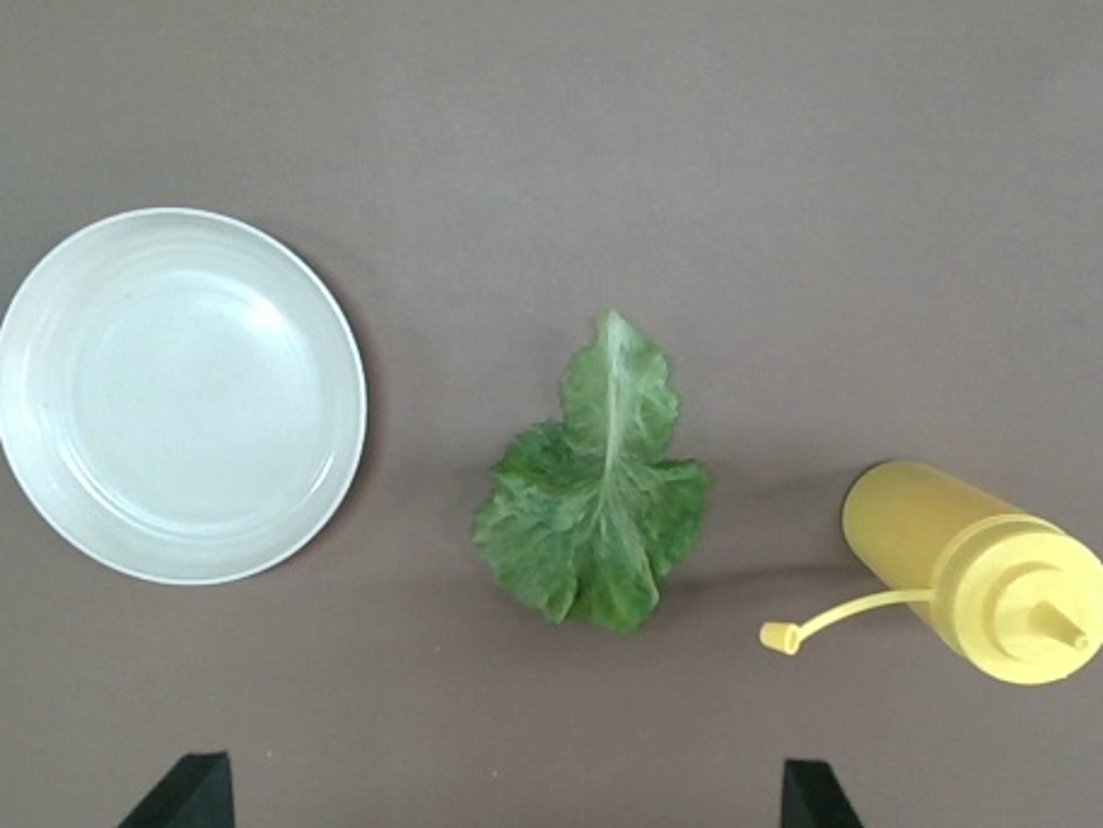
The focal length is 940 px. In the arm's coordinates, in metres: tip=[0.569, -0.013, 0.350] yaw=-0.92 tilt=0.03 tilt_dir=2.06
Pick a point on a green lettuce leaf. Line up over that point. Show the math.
Green lettuce leaf: at (585, 522)
Spot straight below the gripper: (567, 485)
Error right in the picture ≈ 0.009 m
Error up in the picture ≈ -0.019 m
Picture right, in the arm's axes = (cos(yaw), sin(yaw)) = (cos(-0.92), sin(-0.92)) = (0.606, -0.796)
Picture up, in the arm's axes = (-sin(yaw), cos(yaw)) = (0.796, 0.606)
Move = error right · picture right + error up · picture up = 0.009 · (0.606, -0.796) + (-0.019) · (0.796, 0.606) = (-0.010, -0.019) m
New position = tip + move = (0.569, -0.013) + (-0.010, -0.019) = (0.559, -0.032) m
Distance to move = √((-0.010)² + (-0.019)²) = 0.021 m
Lined up before the move (within 0.02 m)? 0.021 ≥ 0.02, so no
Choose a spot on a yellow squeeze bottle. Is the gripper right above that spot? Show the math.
Yellow squeeze bottle: at (1010, 590)
Spot straight below the gripper: (567, 485)
Error right in the picture ≈ 0.168 m
Error up in the picture ≈ -0.016 m
Picture right, in the arm's axes = (cos(yaw), sin(yaw)) = (cos(-0.92), sin(-0.92)) = (0.606, -0.796)
Picture up, in the arm's axes = (-sin(yaw), cos(yaw)) = (0.796, 0.606)
Move = error right · picture right + error up · picture up = 0.168 · (0.606, -0.796) + (-0.016) · (0.796, 0.606) = (0.089, -0.143) m
New position = tip + move = (0.569, -0.013) + (0.089, -0.143) = (0.658, -0.156) m
Distance to move = √(0.089² + (-0.143)²) = 0.168 m
Lined up (within 0.02 m)? 0.168 ≥ 0.02, so no
